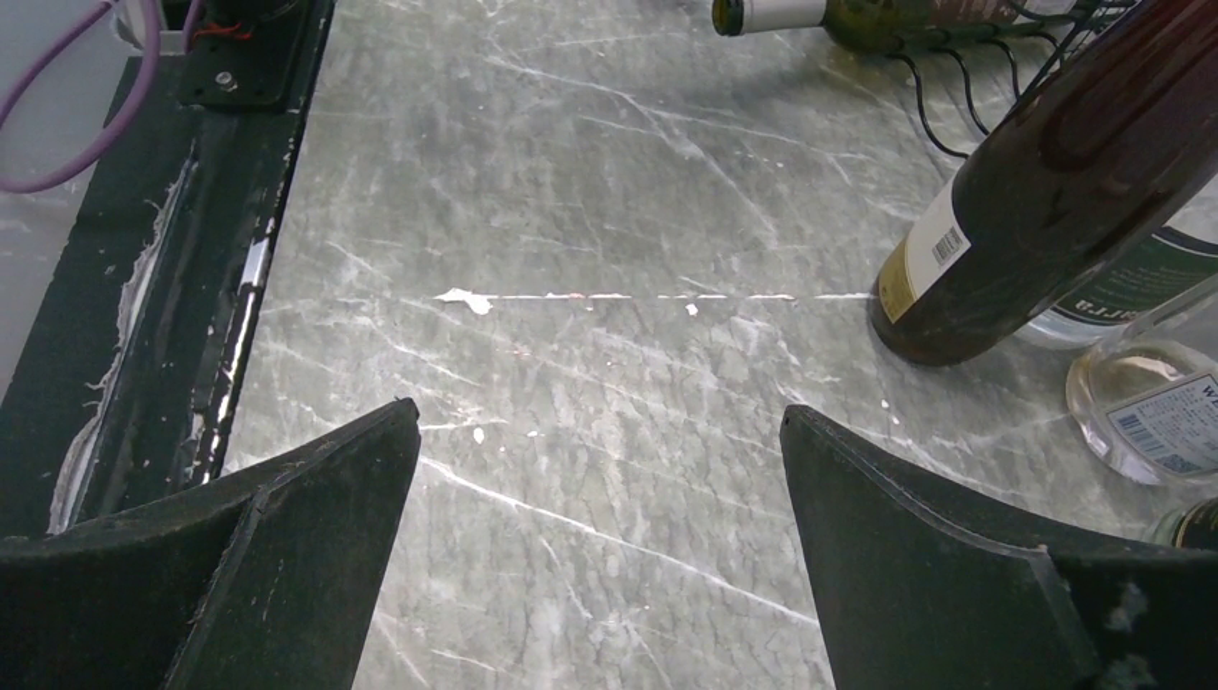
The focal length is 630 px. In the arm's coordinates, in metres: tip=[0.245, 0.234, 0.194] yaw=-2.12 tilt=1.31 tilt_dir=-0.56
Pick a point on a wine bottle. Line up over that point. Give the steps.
Wine bottle: at (885, 36)
Spot straight below the gripper: (595, 533)
Gap right in the image ≈ 0.190 m
Gap up in the image ≈ 0.318 m
Image right, in the arm's axes = (cos(yaw), sin(yaw)) = (cos(-2.12), sin(-2.12)) = (-0.522, -0.853)
Image up, in the arm's axes = (-sin(yaw), cos(yaw)) = (0.853, -0.522)
Move = gap right × image right + gap up × image up = 0.190 × (-0.522, -0.853) + 0.318 × (0.853, -0.522) = (0.172, -0.328) m
Goal = tip + move = (0.245, 0.234) + (0.172, -0.328) = (0.417, -0.094) m
Length of the move = √(0.172² + (-0.328)²) = 0.370 m
Already lined up (within 0.02 m)? 0.370 ≥ 0.02, so no
